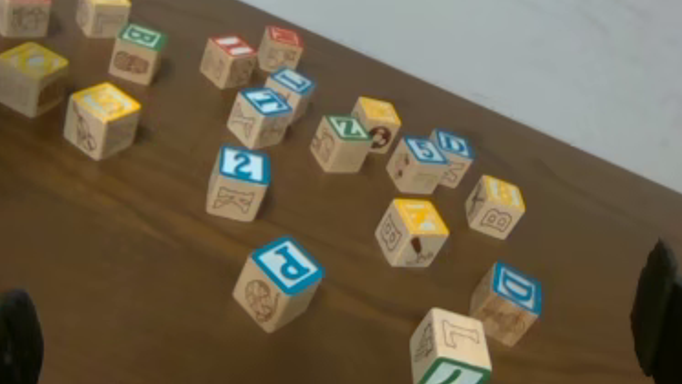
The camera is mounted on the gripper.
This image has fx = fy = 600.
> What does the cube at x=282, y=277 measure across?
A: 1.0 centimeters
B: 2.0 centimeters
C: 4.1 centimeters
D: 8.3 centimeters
C: 4.1 centimeters
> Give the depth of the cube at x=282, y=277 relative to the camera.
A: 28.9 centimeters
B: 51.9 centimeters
A: 28.9 centimeters
